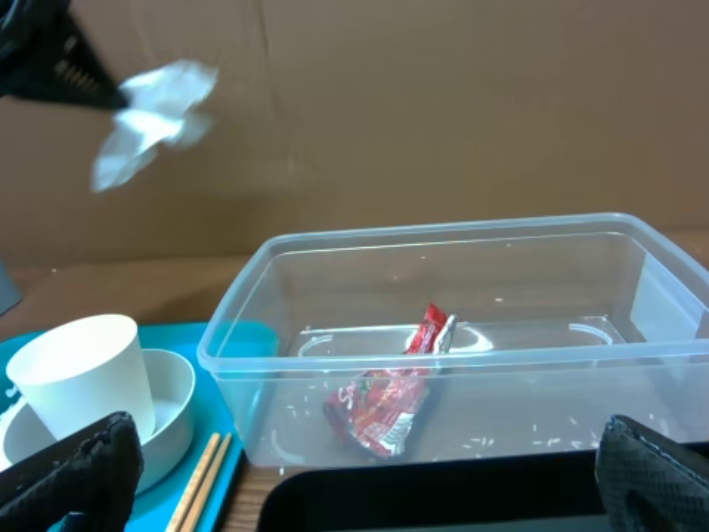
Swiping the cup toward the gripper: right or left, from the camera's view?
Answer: Right.
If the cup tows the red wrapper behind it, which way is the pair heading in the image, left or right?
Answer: Left.
